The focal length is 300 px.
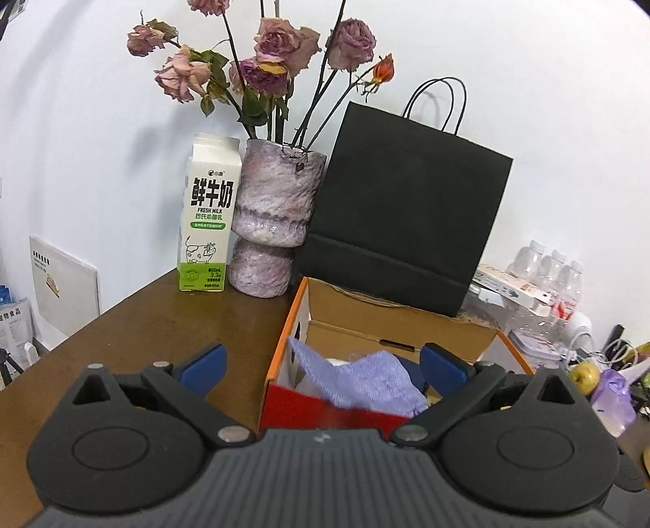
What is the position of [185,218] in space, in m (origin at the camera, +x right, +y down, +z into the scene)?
(-0.196, -0.074, 0.394)

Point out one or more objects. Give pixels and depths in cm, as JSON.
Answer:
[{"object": "brown table", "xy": [163, 325], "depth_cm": 34.7}, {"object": "open cardboard box", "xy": [390, 321], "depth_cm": 44.4}, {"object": "milk carton", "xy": [207, 215], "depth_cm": 40.8}, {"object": "mottled purple vase", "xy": [276, 219], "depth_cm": 43.1}]

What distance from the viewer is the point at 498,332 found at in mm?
437

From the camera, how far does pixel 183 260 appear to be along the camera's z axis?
1.367ft

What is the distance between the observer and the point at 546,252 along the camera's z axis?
1.637 feet

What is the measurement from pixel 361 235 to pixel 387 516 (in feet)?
1.347

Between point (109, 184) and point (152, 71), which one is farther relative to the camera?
point (109, 184)

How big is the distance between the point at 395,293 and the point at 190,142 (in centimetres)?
48.8

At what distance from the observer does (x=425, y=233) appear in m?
0.418

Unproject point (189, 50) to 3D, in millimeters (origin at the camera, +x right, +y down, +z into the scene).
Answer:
(-168, -276, 276)

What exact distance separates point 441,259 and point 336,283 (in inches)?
6.38

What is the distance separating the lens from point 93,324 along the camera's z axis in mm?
294

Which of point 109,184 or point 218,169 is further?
point 109,184

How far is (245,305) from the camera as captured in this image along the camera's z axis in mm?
454

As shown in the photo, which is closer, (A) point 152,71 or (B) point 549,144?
(B) point 549,144

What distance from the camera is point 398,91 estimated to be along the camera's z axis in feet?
1.497

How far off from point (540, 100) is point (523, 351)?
482mm

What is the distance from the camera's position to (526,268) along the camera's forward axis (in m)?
0.493
